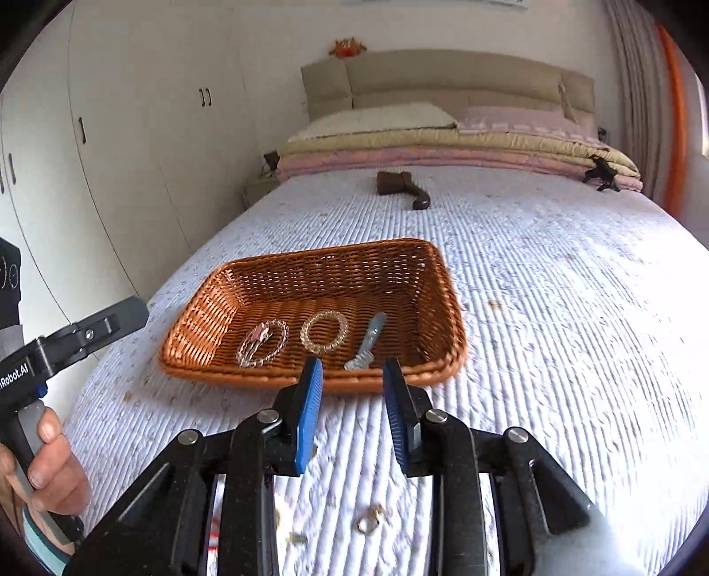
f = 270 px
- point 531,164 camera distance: 81 centimeters
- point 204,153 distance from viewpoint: 125 centimeters
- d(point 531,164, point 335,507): 118 centimeters
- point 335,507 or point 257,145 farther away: Point 257,145
